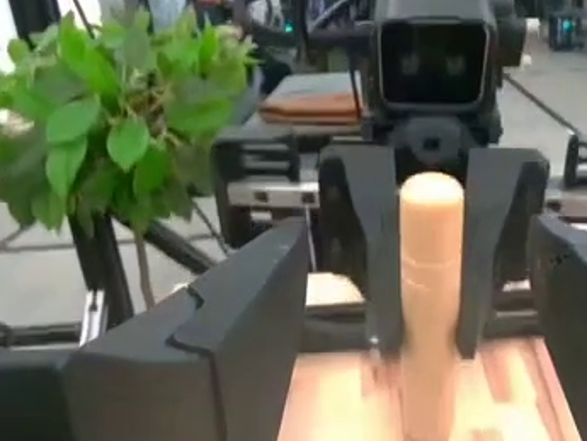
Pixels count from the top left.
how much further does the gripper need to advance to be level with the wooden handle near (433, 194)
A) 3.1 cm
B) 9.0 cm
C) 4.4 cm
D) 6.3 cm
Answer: A
